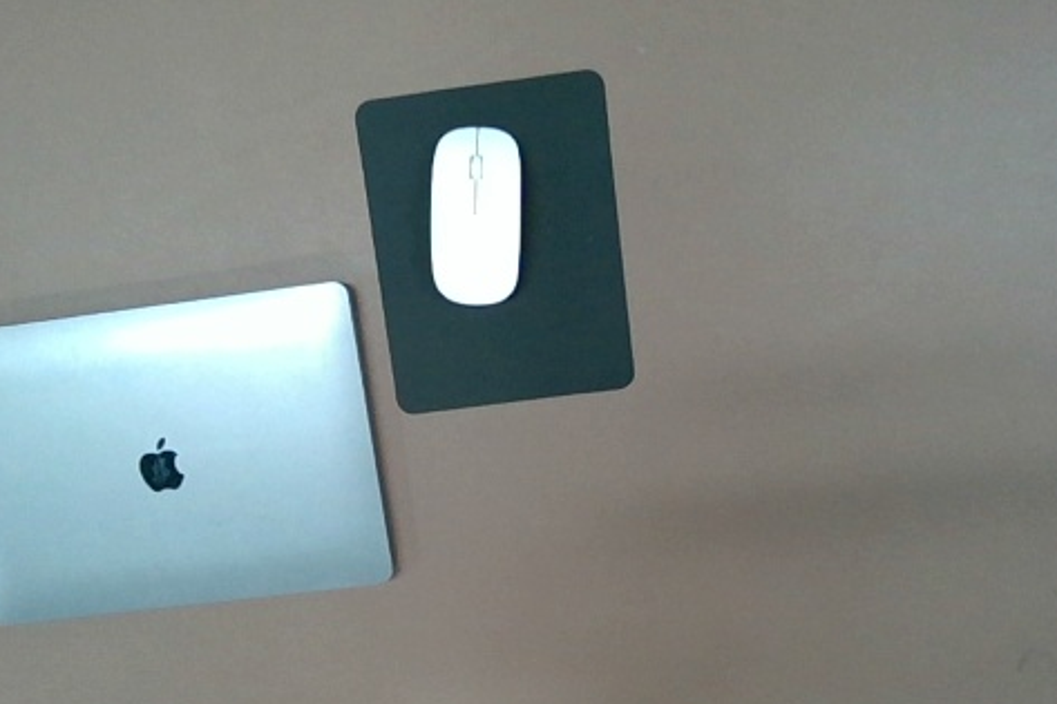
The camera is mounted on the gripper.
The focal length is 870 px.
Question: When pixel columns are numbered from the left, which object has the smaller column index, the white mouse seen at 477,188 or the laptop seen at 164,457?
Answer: the laptop

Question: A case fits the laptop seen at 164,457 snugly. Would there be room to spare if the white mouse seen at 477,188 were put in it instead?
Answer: yes

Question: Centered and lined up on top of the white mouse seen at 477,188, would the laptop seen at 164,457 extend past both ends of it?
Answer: yes

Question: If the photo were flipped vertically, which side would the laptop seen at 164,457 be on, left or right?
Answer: left

